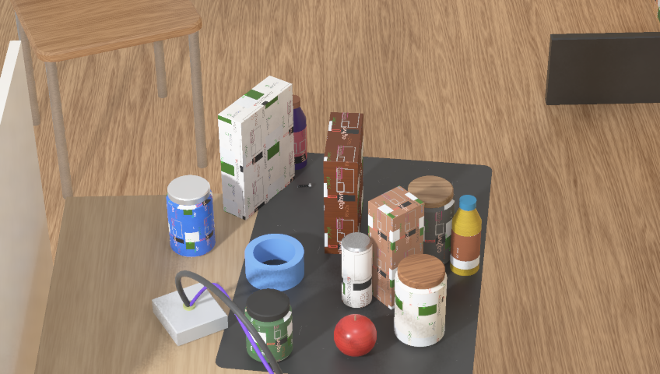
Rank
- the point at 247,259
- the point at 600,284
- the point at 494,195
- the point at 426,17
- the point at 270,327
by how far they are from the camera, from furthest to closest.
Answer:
the point at 426,17, the point at 494,195, the point at 600,284, the point at 247,259, the point at 270,327

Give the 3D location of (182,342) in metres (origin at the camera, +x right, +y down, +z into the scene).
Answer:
(-0.251, 0.265, 2.742)

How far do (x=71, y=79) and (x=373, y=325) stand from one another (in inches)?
91.62

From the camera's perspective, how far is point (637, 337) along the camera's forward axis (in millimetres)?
3859

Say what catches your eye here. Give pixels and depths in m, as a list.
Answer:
- can (356, 269): 2.763 m

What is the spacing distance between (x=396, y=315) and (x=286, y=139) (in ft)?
1.604

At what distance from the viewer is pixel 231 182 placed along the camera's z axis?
2.993 meters

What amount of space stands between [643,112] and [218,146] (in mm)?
1226

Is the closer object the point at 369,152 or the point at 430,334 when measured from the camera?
the point at 430,334

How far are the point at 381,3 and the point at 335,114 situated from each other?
89.37 inches

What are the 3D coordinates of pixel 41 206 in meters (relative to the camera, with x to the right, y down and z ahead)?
(-0.552, 0.037, 3.081)

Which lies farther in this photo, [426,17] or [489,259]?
[426,17]

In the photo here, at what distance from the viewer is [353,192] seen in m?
2.856

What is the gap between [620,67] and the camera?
459.7cm

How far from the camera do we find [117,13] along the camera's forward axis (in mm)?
4207

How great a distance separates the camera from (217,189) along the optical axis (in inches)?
171.44

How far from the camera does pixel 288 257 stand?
2918 millimetres

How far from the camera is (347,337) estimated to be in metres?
2.679
